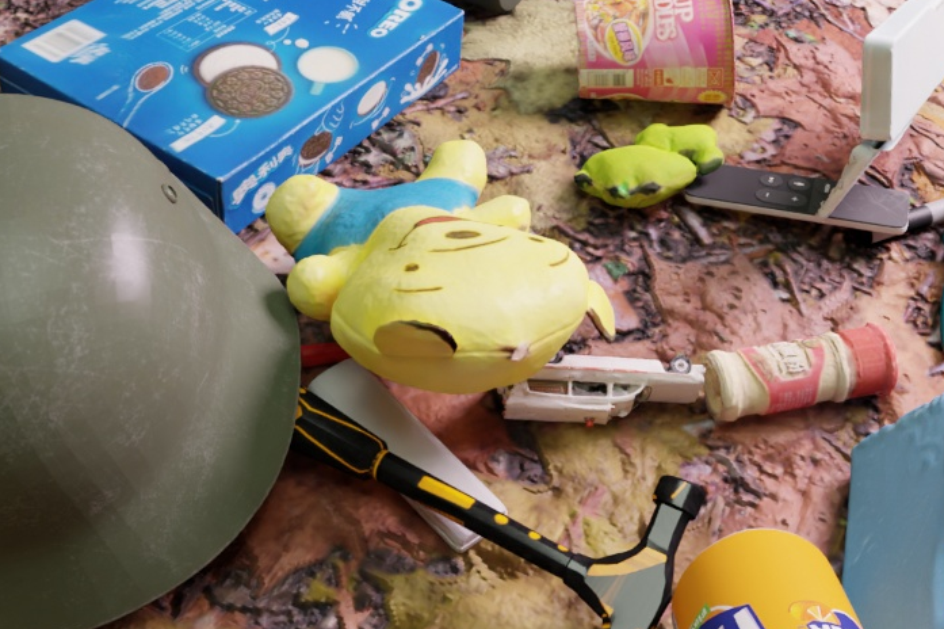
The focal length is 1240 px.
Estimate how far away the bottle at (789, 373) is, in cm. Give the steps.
Opposite edges: (703, 389), (895, 357)
Actual size across the line of sight ≈ 11.0 cm
Size in the image = sqrt((895 - 703)^2 + (389 - 357)^2) = 195 px
Distance = focal length * actual size / size in the image = 1240 * 11.0 / 195 = 69.9 cm
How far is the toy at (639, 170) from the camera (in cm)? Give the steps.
Opposite edges: (591, 196), (715, 130)
Actual size across the line of sight ≈ 9.3 cm
Size in the image = sqrt((715 - 591)^2 + (196 - 130)^2) = 140 px
Distance = focal length * actual size / size in the image = 1240 * 9.3 / 140 = 82.4 cm
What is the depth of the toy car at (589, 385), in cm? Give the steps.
Opposite edges: (499, 390), (704, 395)
Actual size across the line of sight ≈ 11.2 cm
Size in the image = sqrt((704 - 499)^2 + (395 - 390)^2) = 205 px
Distance = focal length * actual size / size in the image = 1240 * 11.2 / 205 = 67.7 cm
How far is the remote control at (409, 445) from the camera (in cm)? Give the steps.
Opposite edges: (322, 372), (479, 540)
Actual size across the line of sight ≈ 12.0 cm
Size in the image = sqrt((479 - 322)^2 + (540 - 372)^2) = 230 px
Distance = focal length * actual size / size in the image = 1240 * 12.0 / 230 = 64.7 cm
